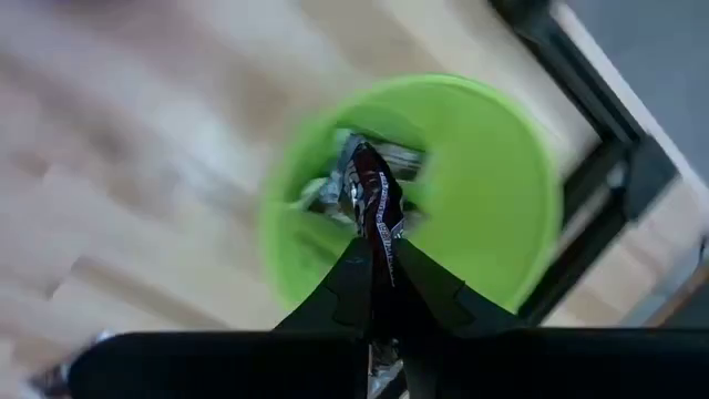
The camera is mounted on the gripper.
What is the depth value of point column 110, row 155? 9.3 in
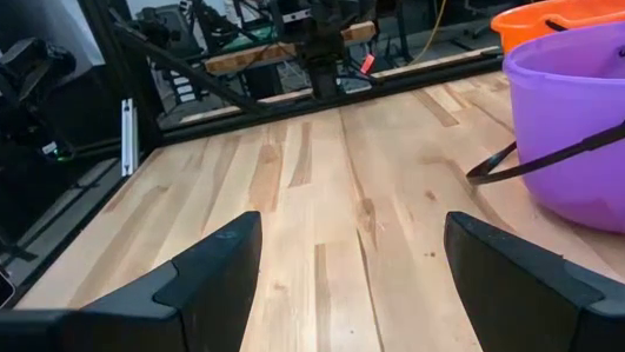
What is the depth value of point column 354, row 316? 11.4 in
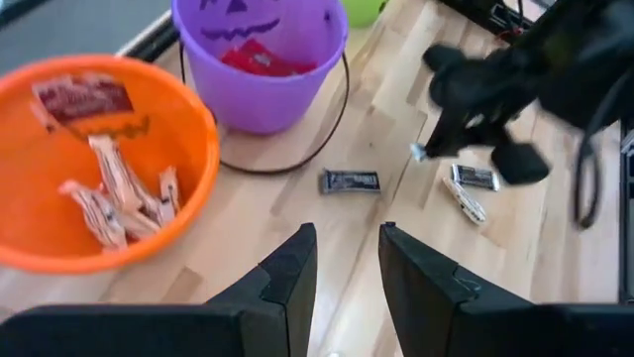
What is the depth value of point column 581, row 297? 17.5 in
